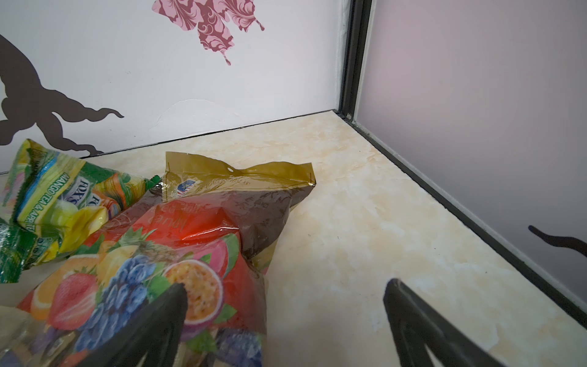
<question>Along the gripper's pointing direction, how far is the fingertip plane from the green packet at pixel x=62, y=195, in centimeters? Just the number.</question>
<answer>9.6</answer>
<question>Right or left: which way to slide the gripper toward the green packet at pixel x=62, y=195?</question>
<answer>left</answer>
